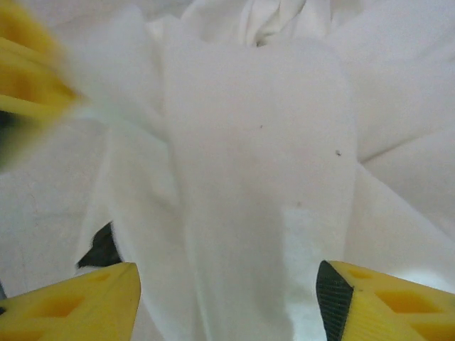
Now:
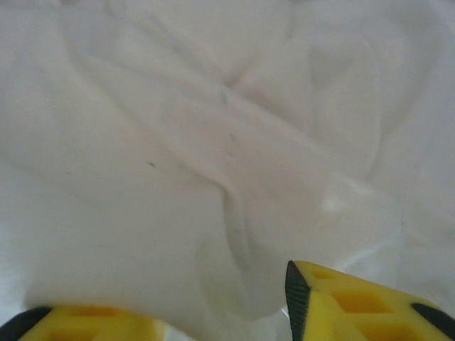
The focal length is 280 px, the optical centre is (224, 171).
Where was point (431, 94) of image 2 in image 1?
out of view
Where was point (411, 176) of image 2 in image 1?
out of view
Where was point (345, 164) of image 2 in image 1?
out of view
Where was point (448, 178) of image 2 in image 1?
out of view
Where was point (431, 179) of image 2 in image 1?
out of view
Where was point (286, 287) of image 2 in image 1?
on the gripper
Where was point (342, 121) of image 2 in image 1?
out of view
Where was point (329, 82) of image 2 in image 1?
out of view
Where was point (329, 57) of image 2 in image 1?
out of view
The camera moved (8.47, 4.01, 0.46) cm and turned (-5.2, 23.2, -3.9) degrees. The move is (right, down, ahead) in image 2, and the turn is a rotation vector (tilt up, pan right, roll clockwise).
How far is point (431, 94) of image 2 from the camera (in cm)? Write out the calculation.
Match in image 1: out of view, so can't triangulate
Depth ≈ 19.4 cm
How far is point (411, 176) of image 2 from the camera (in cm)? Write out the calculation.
Match in image 1: out of view, so can't triangulate
Depth ≈ 18.5 cm
